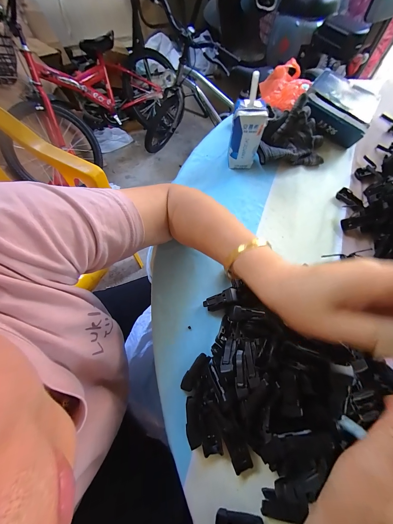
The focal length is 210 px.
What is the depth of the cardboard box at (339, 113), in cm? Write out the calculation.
Edges: (307, 91), (370, 124)
Physical size ≈ 15.2 cm
Apparent size = √((370 − 307)² + (124 − 91)²) = 71 px
Depth = focal length × physical size / apparent size = 210 × 15.2 / 71 = 45.0 cm
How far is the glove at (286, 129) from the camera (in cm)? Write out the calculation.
Edges: (304, 92), (304, 166)
Physical size ≈ 13.8 cm
Apparent size = 166 − 92 = 74 px
Depth = focal length × physical size / apparent size = 210 × 13.8 / 74 = 39.2 cm
